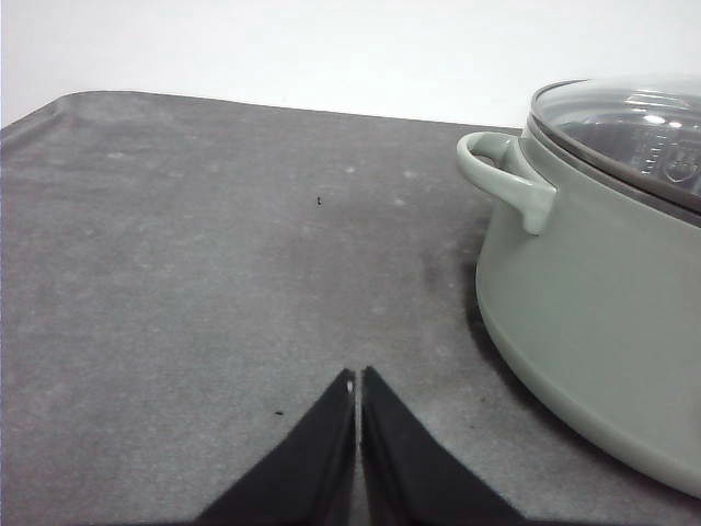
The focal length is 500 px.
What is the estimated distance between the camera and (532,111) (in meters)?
0.270

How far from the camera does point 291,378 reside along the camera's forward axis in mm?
283

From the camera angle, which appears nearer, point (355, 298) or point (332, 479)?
point (332, 479)

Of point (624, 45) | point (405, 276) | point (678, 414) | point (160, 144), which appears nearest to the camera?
point (678, 414)

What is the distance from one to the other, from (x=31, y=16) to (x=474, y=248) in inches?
25.25

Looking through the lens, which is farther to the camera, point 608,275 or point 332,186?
point 332,186

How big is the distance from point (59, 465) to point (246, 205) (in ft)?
0.890

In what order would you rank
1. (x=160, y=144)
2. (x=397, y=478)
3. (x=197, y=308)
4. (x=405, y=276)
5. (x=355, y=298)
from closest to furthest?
(x=397, y=478) < (x=197, y=308) < (x=355, y=298) < (x=405, y=276) < (x=160, y=144)

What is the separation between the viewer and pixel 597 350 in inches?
8.76

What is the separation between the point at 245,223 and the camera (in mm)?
427

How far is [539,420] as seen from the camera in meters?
0.274

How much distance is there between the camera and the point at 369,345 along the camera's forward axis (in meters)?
0.313

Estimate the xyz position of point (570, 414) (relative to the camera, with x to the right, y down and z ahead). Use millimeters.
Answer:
(101, 75, 246)

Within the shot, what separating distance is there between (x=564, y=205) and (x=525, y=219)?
0.021 meters

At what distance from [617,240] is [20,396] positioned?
11.55 inches

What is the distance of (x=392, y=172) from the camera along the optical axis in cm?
55.6

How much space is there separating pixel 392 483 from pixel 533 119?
0.231m

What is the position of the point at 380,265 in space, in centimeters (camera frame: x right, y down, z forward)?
(1.3, 0.3, 39.2)

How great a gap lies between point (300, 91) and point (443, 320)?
48.1 cm

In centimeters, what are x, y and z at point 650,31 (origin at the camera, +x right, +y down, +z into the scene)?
(38.6, -31.3, 67.5)

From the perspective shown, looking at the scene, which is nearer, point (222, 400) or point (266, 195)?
point (222, 400)

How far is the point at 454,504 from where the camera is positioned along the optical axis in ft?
0.243

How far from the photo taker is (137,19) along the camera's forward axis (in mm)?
646
